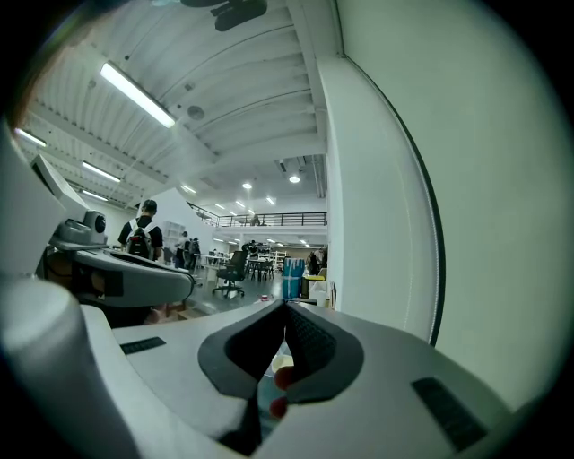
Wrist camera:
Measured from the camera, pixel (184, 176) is 225.1 cm away.
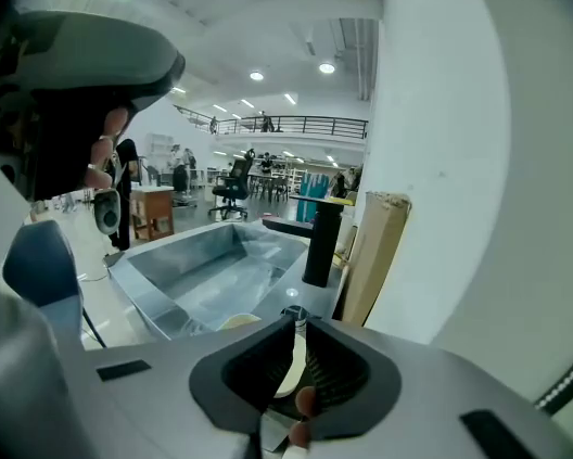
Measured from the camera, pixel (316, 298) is 28.9 cm away.
